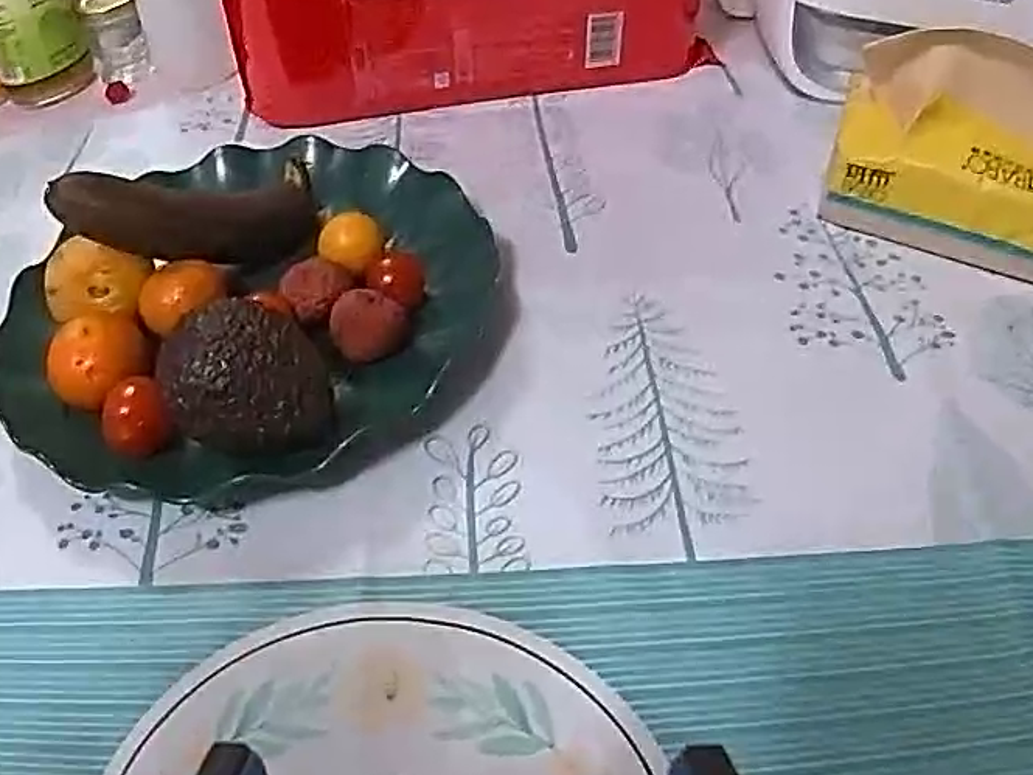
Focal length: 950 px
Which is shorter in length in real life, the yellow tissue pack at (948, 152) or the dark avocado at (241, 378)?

the dark avocado

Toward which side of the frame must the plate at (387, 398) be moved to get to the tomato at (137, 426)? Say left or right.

left

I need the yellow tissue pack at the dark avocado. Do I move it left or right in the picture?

left

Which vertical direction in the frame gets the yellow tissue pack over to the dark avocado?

down

